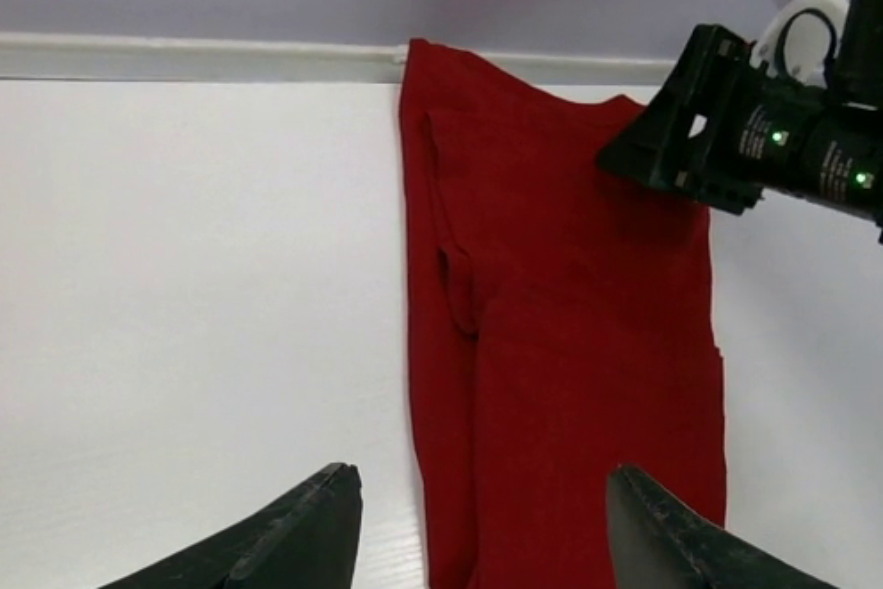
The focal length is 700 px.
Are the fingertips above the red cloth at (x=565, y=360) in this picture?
No.
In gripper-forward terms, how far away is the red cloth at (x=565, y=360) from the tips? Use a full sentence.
In the pointing direction, the distance still to close between the jaws and the red cloth at (x=565, y=360) is 23.2cm.
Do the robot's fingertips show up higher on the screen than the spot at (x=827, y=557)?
Yes.
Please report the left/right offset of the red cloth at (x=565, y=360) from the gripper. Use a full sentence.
The sideways correction needed to align the end effector with the red cloth at (x=565, y=360) is 4.2cm to the right.
